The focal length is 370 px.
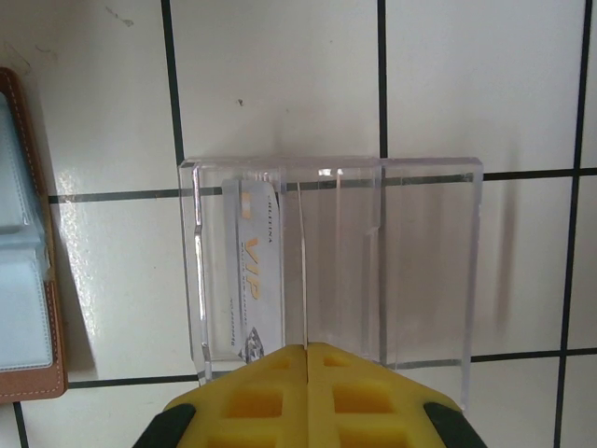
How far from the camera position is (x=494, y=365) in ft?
0.67

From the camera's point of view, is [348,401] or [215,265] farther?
[215,265]

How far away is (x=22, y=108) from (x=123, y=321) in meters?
0.11

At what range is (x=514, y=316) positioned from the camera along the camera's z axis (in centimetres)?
19.9

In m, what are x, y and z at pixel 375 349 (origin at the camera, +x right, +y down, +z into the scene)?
(0.041, 0.065, 0.197)

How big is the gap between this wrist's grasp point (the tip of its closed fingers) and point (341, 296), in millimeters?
101

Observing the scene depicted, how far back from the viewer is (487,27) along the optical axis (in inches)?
6.88

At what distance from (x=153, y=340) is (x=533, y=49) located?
241mm

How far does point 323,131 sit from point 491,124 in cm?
8.4

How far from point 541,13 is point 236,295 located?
0.652 ft

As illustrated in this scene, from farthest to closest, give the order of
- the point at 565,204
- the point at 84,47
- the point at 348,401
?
the point at 565,204
the point at 84,47
the point at 348,401

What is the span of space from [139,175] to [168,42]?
2.52 inches

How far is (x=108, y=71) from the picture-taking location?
0.563ft

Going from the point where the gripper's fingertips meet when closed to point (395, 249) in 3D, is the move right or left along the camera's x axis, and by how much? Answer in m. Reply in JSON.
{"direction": "right", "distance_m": 0.048}

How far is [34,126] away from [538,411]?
307 millimetres

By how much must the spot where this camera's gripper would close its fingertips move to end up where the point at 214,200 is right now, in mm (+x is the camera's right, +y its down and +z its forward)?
(-43, -48, 89)

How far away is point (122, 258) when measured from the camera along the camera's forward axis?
0.19m

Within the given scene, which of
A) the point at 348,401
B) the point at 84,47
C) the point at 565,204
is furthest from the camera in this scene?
the point at 565,204

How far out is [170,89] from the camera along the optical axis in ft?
0.57

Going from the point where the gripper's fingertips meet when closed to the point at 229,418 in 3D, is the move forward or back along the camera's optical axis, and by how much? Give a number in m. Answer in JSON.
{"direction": "back", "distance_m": 0.034}

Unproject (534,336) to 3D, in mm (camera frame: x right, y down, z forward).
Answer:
(130, 60, 201)

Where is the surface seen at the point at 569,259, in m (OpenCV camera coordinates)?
(0.145, 0.017, 0.195)

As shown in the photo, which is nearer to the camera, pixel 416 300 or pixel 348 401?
pixel 348 401

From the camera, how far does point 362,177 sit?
0.18 meters

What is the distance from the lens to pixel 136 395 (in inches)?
7.80

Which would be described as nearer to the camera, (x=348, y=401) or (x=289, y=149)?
(x=348, y=401)

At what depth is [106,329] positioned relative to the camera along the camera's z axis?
7.55 inches
